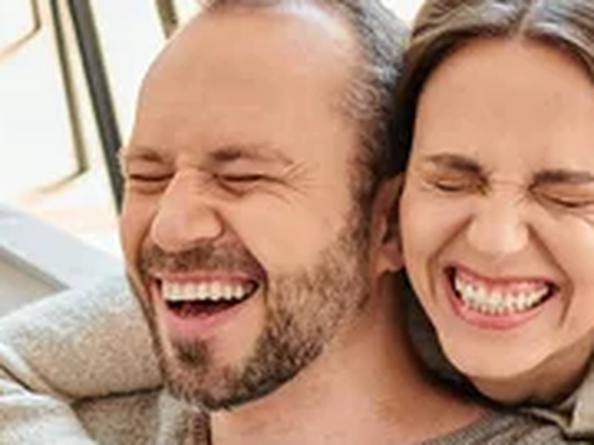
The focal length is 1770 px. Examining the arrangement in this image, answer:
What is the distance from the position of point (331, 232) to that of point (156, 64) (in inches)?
5.6

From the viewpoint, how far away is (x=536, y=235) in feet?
2.96

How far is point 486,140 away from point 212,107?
0.55ft

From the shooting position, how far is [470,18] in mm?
922

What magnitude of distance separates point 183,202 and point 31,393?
0.71 ft

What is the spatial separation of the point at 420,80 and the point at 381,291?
0.16 meters

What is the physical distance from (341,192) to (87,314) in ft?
0.84

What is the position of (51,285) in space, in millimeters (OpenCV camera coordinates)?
(-192, 49, 1377)

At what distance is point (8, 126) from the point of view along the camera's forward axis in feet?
8.83

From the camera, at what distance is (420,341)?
1.10m

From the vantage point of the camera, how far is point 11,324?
118 centimetres

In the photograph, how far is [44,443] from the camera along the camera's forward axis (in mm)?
1055

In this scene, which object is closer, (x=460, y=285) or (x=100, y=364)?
(x=460, y=285)

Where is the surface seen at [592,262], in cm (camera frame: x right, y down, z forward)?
(15, 2, 90)

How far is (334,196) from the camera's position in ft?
3.22

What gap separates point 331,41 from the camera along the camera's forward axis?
992 mm

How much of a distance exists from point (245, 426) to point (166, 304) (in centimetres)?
12

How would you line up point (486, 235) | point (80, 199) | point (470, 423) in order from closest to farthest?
point (486, 235)
point (470, 423)
point (80, 199)

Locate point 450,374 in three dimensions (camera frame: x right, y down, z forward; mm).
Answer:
(94, 93, 1094)

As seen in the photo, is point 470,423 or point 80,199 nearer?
point 470,423

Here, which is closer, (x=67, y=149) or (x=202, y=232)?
(x=202, y=232)

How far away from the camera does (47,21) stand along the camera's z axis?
3.01 metres

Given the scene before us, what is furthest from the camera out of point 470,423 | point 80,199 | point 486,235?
point 80,199
